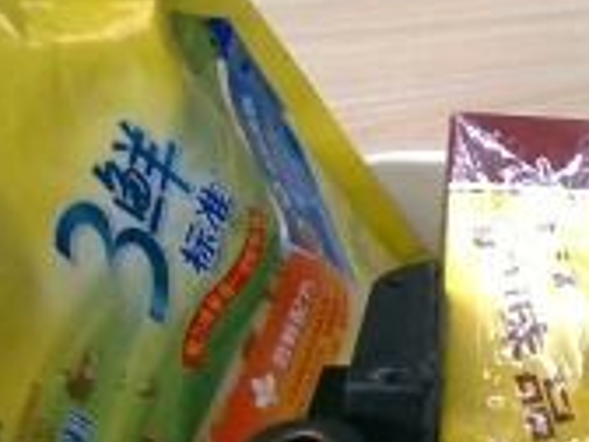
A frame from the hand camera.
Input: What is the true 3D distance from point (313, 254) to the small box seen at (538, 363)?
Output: Roughly 3.0 inches.
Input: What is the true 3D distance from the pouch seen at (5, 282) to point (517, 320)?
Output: Roughly 2.6 inches.
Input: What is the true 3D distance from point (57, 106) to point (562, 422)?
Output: Roughly 3.1 inches.
